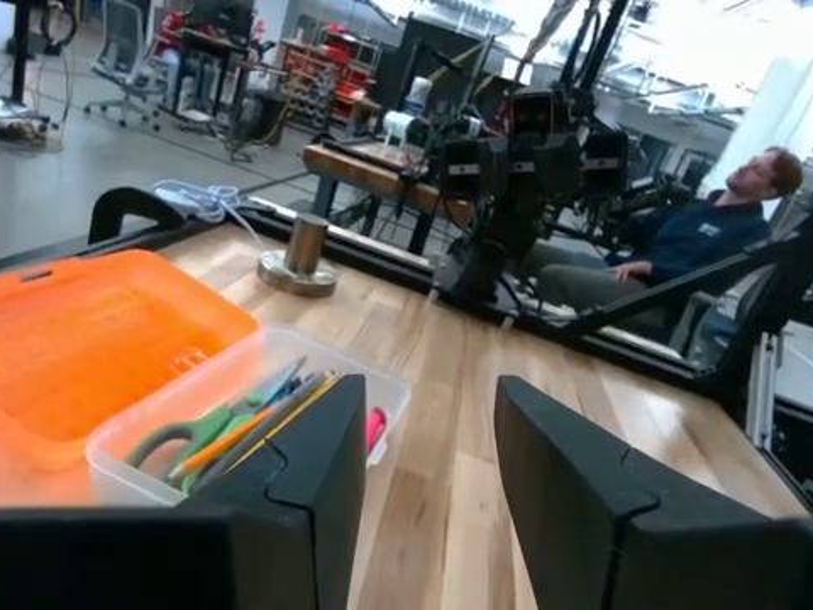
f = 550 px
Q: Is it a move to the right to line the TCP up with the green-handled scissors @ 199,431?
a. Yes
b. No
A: b
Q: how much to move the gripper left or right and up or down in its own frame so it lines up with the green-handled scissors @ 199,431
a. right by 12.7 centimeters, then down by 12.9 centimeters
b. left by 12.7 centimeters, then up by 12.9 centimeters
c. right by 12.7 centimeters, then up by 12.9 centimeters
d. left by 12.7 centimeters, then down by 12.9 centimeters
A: d
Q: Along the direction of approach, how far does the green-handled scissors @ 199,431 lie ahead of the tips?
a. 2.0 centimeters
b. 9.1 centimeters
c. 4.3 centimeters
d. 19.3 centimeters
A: d
